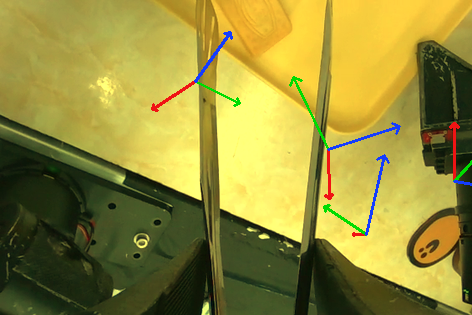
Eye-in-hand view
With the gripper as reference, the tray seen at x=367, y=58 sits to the right.
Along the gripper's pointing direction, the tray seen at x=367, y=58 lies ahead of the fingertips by 195 millimeters.
